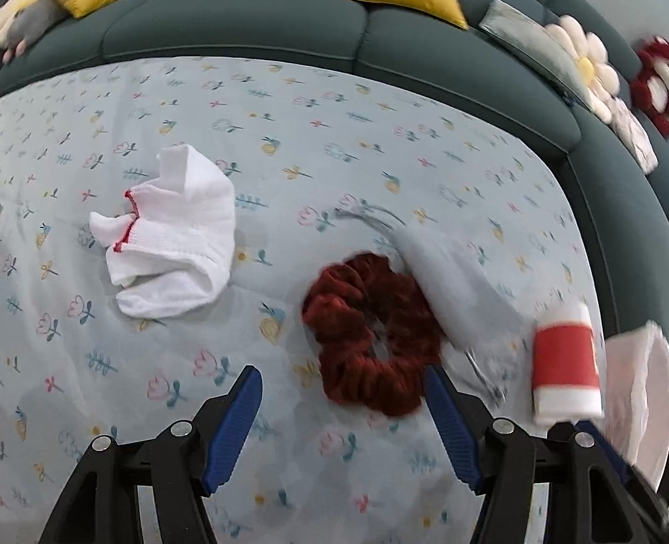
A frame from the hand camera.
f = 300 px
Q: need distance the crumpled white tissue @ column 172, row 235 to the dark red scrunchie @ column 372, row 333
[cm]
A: 11.7 cm
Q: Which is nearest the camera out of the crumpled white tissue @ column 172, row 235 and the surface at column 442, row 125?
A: the crumpled white tissue @ column 172, row 235
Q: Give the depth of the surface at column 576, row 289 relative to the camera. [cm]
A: 22.2 cm
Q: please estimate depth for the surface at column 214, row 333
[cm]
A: 14.8 cm
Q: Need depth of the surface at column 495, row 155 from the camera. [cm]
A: 27.5 cm
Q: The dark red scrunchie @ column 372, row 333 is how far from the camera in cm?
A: 14.5 cm
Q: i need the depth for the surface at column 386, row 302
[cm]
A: 15.2 cm
